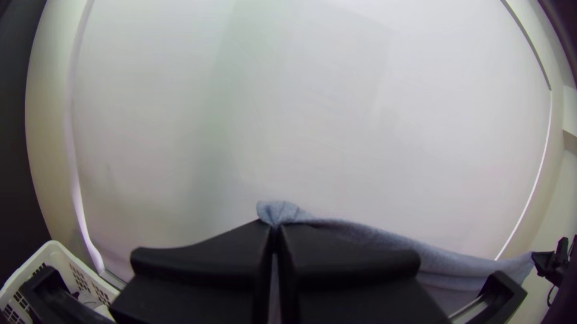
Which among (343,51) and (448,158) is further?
(448,158)

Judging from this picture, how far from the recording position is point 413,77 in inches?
13.08

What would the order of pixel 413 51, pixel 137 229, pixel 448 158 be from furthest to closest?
pixel 137 229 → pixel 448 158 → pixel 413 51

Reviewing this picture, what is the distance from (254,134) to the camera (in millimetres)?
400

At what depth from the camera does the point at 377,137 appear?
385 millimetres

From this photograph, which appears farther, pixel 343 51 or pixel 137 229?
pixel 137 229

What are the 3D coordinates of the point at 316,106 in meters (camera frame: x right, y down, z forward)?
(0.080, -0.112, 0.374)

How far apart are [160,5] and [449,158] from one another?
2.534 ft

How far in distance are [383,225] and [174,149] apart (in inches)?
20.79

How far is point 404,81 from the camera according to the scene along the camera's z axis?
1.112ft

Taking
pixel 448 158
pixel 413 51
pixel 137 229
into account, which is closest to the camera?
pixel 413 51

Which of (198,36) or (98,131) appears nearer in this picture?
(198,36)

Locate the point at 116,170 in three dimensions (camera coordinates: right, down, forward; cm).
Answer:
(-42.3, 1.1, 43.9)

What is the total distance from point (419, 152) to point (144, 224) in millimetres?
740

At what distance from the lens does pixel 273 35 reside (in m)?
0.329

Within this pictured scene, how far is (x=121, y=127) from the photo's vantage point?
0.399 m

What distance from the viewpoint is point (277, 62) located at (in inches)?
13.72

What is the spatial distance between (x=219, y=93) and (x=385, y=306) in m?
0.402

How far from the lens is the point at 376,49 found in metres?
0.323

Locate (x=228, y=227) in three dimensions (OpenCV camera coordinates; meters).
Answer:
(-0.113, 0.152, 0.485)

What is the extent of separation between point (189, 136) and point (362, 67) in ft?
1.228

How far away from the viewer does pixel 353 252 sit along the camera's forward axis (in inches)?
2.02

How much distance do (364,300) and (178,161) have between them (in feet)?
1.493
